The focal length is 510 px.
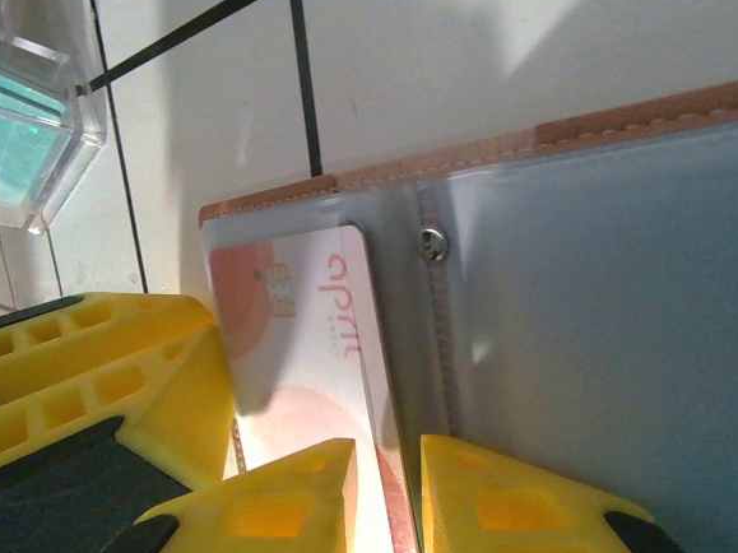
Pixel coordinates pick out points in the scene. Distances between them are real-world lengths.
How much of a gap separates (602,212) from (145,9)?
14.2cm

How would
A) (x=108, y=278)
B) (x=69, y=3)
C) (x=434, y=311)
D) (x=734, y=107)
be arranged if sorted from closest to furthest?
1. (x=734, y=107)
2. (x=434, y=311)
3. (x=69, y=3)
4. (x=108, y=278)

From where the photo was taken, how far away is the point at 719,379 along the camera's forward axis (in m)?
0.062

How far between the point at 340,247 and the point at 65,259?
0.659 feet

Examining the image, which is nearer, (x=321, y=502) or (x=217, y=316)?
(x=321, y=502)

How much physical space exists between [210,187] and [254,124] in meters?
0.028

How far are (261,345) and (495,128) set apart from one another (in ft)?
0.234

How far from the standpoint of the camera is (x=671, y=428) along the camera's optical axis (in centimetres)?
6.7

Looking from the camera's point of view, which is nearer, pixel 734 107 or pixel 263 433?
pixel 734 107

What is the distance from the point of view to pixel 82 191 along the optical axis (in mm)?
208

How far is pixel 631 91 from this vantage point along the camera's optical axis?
6.7 cm

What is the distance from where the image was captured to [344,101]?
0.101m

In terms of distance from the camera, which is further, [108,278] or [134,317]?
[108,278]

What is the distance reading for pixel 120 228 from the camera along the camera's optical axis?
0.620 ft

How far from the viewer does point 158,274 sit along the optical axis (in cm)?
17.4

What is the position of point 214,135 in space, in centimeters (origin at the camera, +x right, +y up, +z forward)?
(-4.1, 3.8, 13.5)

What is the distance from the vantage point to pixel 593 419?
0.242 feet

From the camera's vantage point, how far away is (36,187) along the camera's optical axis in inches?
8.48

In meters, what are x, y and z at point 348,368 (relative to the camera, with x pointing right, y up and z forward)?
(-0.004, -0.018, 0.100)

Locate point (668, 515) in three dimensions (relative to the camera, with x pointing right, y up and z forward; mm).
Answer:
(42, -34, 70)

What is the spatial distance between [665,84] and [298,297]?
0.240 ft

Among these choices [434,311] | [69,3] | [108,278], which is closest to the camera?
[434,311]
